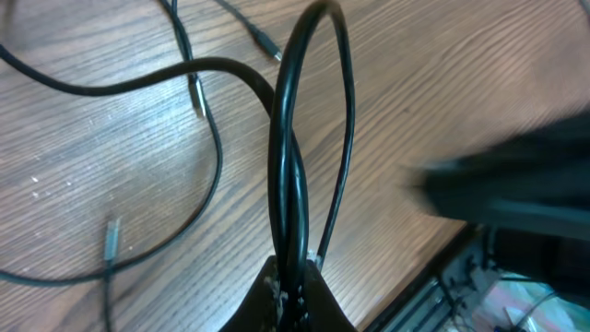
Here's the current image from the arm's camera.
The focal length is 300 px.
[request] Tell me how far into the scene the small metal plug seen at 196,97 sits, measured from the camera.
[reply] roughly 25.4 cm
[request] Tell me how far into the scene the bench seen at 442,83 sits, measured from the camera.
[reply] roughly 37.4 cm
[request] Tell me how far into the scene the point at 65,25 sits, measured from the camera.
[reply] roughly 21.9 cm
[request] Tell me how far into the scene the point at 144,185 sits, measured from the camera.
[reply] roughly 23.7 cm
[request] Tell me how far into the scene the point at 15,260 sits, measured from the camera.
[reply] roughly 20.4 cm
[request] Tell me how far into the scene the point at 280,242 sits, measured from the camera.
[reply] roughly 7.7 cm
